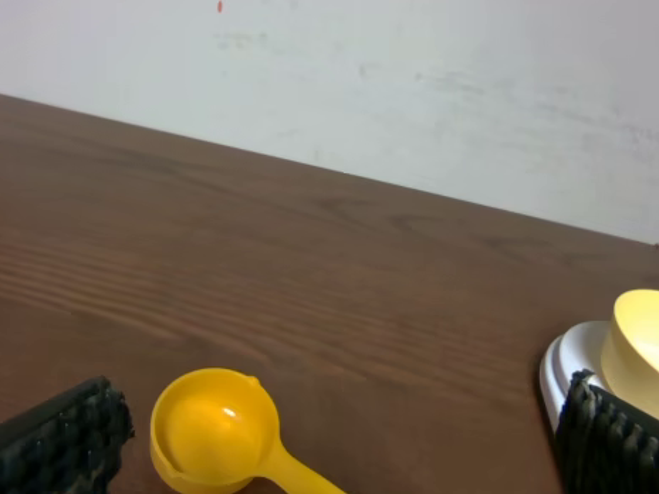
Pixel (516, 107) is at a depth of 54.7 cm.
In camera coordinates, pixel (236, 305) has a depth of 36.0 cm.
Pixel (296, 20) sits 53.2 cm from the camera.
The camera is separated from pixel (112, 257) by 38.1 cm.
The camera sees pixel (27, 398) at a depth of 26.4 cm.
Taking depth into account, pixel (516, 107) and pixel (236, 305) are 41.2 cm apart.
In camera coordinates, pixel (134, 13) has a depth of 55.1 cm.
